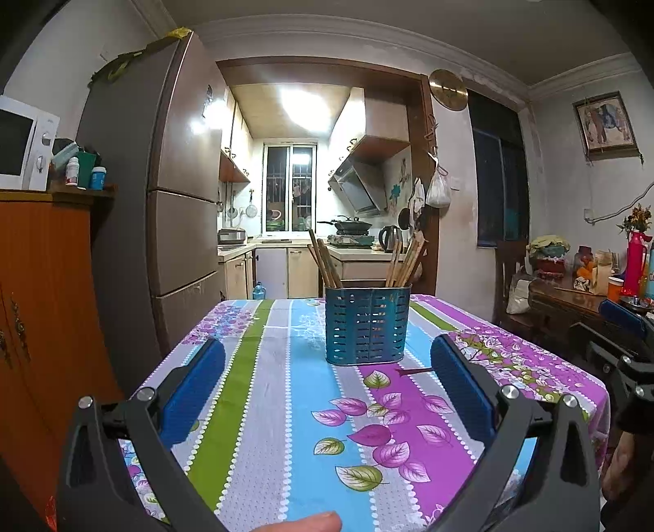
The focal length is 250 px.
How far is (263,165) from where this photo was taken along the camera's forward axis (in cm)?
334.3

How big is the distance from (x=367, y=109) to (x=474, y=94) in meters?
1.03

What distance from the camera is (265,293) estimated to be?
292.5 centimetres

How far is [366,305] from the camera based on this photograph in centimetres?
40.7

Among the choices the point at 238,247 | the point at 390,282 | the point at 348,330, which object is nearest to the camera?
the point at 348,330

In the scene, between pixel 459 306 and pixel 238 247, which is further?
pixel 238 247

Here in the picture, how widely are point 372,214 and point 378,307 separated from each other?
2335 millimetres

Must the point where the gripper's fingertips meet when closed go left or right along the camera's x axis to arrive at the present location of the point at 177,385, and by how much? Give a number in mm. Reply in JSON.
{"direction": "left", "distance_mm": 54}

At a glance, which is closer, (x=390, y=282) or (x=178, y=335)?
(x=390, y=282)

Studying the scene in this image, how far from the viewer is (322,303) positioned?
0.81 meters

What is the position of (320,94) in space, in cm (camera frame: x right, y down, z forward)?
(-7.3, -175.2, 205.5)

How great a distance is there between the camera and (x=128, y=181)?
2.039 feet

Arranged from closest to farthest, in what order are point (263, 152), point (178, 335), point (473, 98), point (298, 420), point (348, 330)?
point (298, 420)
point (348, 330)
point (178, 335)
point (473, 98)
point (263, 152)

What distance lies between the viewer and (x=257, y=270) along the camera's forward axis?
306.9cm

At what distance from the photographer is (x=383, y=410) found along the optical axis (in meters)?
0.30

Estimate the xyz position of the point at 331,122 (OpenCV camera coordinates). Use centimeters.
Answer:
(4.6, -186.3, 275.8)

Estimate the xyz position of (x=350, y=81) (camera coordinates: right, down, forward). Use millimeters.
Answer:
(163, -1376, 1443)

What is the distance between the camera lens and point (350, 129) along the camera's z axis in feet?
6.66

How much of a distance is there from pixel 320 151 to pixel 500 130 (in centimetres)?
255.4

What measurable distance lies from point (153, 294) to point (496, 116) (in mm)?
2697

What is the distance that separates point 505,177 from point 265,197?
3077 mm

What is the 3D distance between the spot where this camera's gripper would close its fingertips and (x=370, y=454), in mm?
191

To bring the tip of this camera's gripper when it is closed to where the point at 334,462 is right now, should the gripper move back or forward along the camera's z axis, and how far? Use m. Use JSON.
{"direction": "forward", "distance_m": 0.078}

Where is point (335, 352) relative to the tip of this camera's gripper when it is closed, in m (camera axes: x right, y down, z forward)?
(0.013, 0.108, 0.294)

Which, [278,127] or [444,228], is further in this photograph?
[278,127]

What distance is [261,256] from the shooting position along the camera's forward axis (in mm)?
3069

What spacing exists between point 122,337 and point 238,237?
247.0 centimetres
